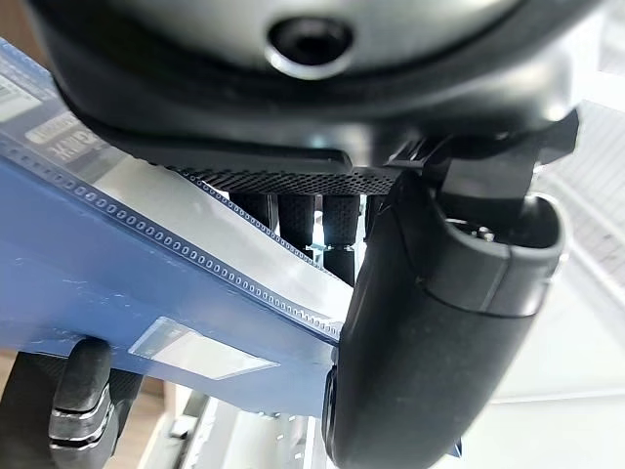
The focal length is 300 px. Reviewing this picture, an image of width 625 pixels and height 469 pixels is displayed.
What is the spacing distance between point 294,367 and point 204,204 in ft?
0.24

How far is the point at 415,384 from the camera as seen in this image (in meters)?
0.06

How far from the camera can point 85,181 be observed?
2.95 inches

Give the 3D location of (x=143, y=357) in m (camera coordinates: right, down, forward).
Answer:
(-0.080, 0.048, 0.128)

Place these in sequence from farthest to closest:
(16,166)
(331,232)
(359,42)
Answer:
1. (331,232)
2. (16,166)
3. (359,42)

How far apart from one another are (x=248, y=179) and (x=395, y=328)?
0.06 m

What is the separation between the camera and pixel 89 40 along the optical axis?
0.04 meters

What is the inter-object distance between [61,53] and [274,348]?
9.8 centimetres

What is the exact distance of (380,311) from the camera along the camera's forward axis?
0.208ft

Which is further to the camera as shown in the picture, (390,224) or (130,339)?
(130,339)

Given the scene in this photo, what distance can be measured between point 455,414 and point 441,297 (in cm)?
3.2

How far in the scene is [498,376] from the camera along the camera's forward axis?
6.2 cm

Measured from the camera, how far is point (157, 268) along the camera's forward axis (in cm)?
8.3

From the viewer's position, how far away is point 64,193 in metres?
0.07

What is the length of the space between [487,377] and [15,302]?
150mm

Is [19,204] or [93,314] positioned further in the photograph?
[93,314]

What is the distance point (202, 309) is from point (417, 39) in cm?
9.1

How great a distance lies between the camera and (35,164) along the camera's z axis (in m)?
0.07

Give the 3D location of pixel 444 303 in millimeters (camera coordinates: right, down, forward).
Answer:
(21, 10, 54)

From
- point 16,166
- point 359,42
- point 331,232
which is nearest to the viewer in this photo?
point 359,42

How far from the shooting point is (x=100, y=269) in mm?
88

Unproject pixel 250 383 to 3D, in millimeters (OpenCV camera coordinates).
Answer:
(-37, 65, 140)

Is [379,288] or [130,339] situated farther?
[130,339]
